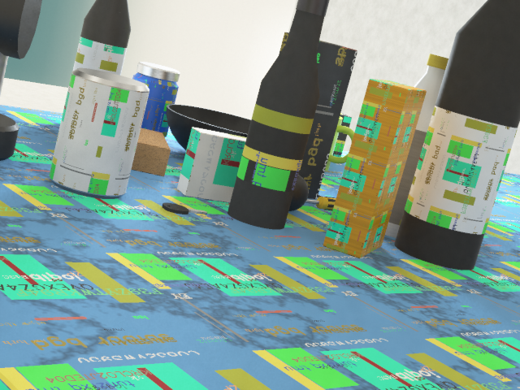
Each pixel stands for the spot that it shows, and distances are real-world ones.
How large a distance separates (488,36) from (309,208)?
290 millimetres

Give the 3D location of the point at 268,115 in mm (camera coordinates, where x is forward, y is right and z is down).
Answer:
(936, 8, -77)

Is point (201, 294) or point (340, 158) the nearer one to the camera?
point (201, 294)

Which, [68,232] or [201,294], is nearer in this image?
[201,294]

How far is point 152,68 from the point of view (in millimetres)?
1278

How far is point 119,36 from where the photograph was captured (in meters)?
1.203

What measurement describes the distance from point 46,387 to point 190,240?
361mm

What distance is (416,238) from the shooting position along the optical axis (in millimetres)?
1000

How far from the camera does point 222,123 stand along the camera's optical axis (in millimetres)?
1340

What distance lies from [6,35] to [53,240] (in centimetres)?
26.3

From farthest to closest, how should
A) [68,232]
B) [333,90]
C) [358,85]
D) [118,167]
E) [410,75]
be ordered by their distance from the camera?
1. [358,85]
2. [410,75]
3. [333,90]
4. [118,167]
5. [68,232]

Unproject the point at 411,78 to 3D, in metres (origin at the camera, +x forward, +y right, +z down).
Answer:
(5.094, 0.802, -0.617)

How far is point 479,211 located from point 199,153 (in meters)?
0.295

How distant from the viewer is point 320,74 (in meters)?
1.123

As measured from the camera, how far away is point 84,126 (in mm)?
878

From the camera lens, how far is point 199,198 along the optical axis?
101.2cm

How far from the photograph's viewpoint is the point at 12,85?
5.716m
